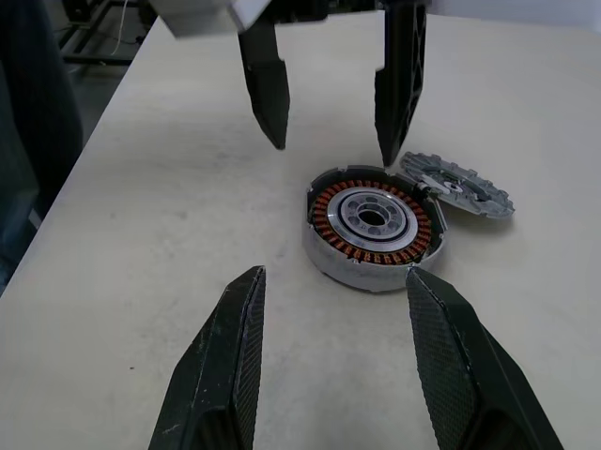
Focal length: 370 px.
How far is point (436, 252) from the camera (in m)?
0.206
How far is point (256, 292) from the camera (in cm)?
8.6
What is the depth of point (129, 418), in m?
0.153
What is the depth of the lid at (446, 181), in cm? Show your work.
True span ~ 8.3 cm
Edge pixels: (400, 162), (515, 210)
Span in the image = sqrt((515 - 400)**2 + (210 - 162)**2) = 125 px
Distance = focal length * true span / span in the image = 370 * 8.3 / 125 = 24.6 cm
